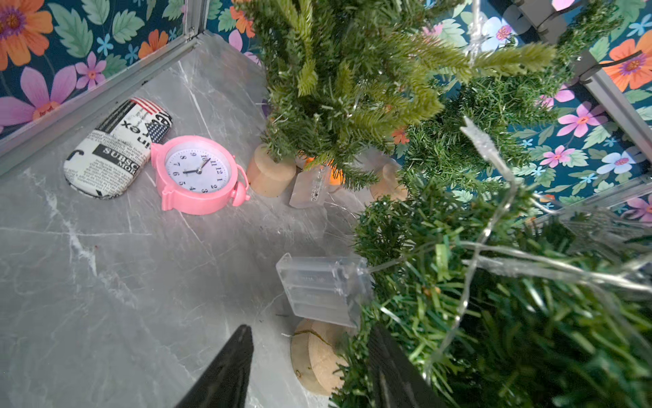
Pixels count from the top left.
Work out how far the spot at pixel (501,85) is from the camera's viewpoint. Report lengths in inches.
Around 13.9 in

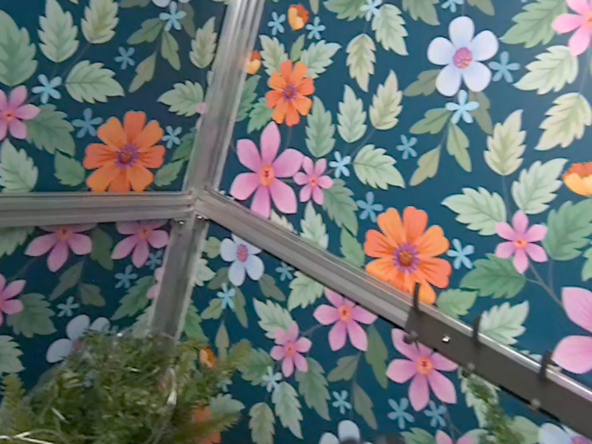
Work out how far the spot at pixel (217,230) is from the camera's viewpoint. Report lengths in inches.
Around 36.2 in

